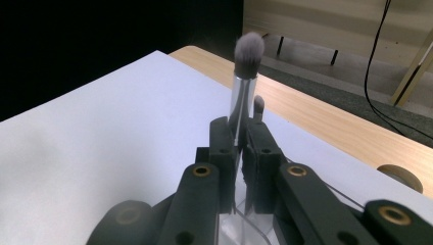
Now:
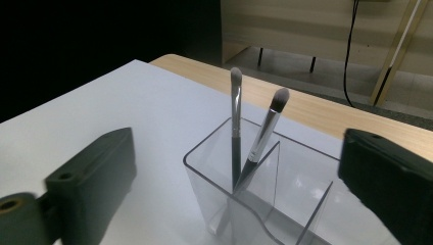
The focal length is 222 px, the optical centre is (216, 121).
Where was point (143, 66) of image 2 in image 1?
[162, 59]
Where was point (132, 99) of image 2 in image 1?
[152, 93]
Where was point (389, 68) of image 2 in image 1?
[417, 68]
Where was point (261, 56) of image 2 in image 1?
[281, 45]
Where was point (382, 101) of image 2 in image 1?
[404, 102]
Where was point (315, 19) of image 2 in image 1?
[342, 11]
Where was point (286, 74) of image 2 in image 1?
[305, 65]
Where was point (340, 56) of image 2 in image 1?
[365, 52]
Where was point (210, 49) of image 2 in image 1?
[230, 36]
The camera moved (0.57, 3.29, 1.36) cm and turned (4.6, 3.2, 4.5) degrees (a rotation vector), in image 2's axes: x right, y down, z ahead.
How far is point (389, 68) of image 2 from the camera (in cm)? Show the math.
Match in image 1: (417, 68)
Lens distortion: small
Corrected for the turn = (417, 68) rotated by (-4.6, -3.2, -4.5) degrees = (389, 74)
Disparity in y = 74 - 68 = 6 px, too small to triangulate
Depth by eye ≈ 115.9 cm
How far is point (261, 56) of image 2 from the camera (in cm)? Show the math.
Match in image 1: (281, 45)
Lens distortion: small
Corrected for the turn = (281, 45) rotated by (-4.6, -3.2, -4.5) degrees = (261, 61)
Disparity in y = 61 - 56 = 5 px, too small to triangulate
Depth by eye ≈ 200.3 cm
